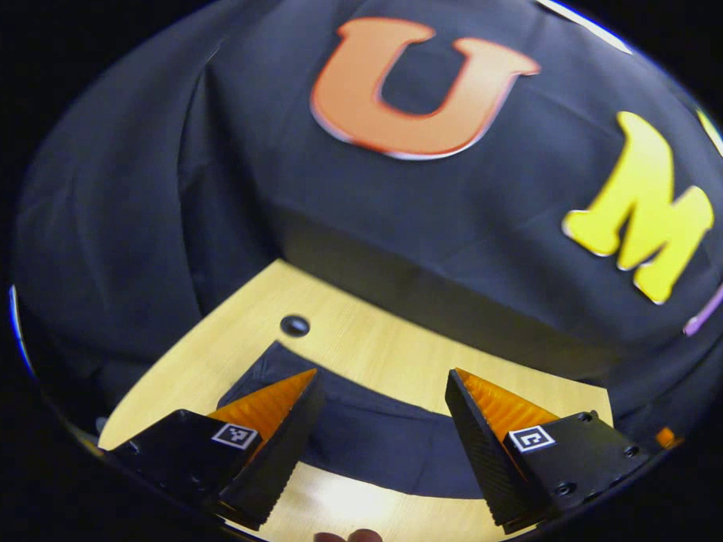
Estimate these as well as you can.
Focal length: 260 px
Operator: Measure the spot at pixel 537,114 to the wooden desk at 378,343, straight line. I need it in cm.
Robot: 55.5 cm
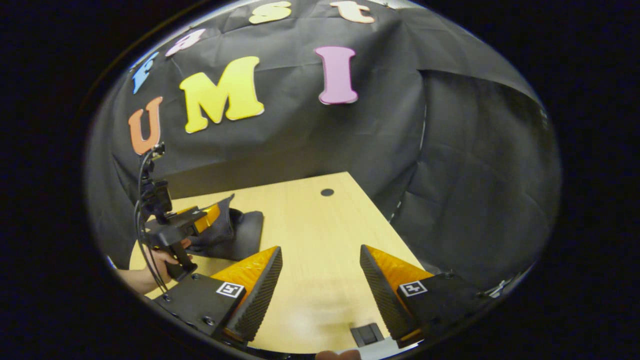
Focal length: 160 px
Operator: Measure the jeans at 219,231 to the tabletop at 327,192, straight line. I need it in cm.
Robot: 42.1 cm
